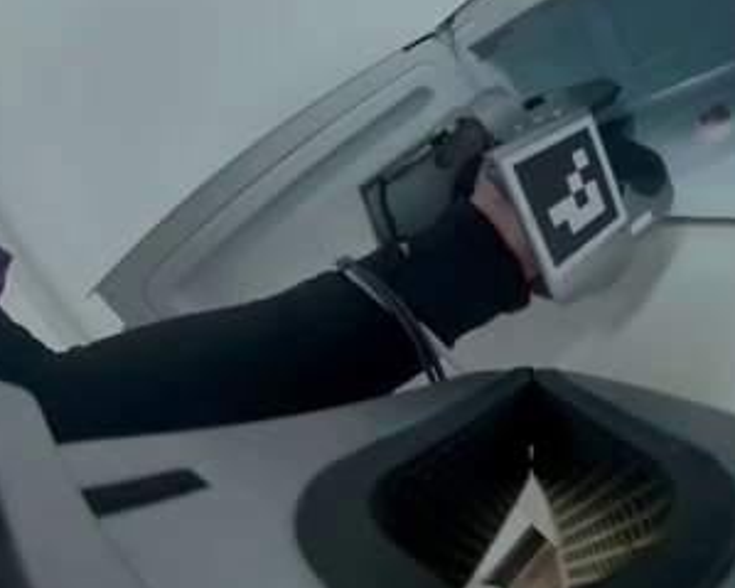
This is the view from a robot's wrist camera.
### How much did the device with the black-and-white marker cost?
Can't tell from the photo.

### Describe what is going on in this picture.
A person in a dark long sleeve reaches across a pale scene, with a device at their hand that carries a square black-and-white marker. Behind the arm is a light panel that looks like an open door, next to a bluish compartment at the upper right. Part of a grey and black gripper with ribbed inner surfaces fills the bottom of the view.

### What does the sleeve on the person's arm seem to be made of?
It seems to be made of dark fabric.

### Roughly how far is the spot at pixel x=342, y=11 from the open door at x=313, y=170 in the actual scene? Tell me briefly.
Just about 0.369 m.

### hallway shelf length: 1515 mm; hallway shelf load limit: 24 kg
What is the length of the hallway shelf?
The hallway shelf is 1515 mm long.

